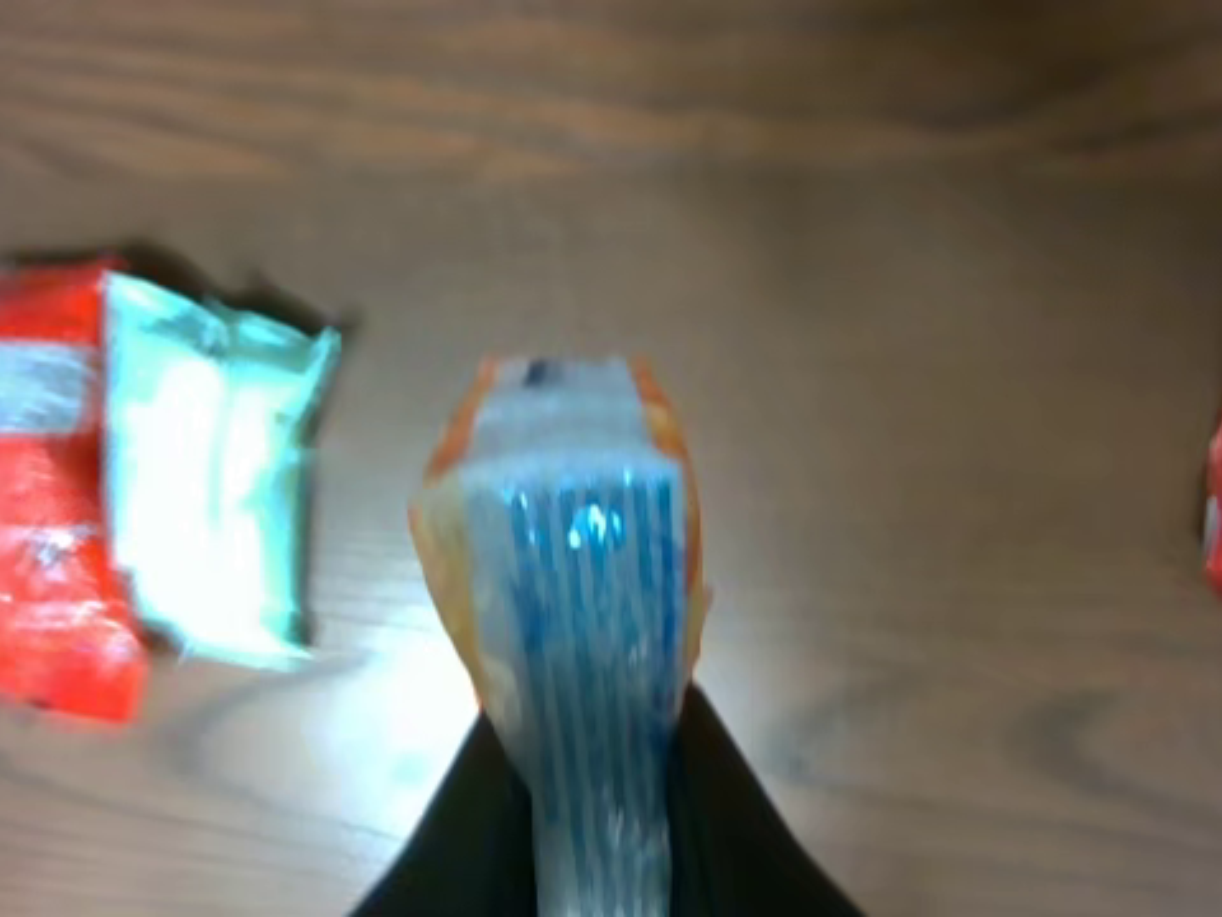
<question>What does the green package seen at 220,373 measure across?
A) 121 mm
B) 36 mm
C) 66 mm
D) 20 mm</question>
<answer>C</answer>
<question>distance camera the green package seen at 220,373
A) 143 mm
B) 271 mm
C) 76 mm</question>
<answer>B</answer>
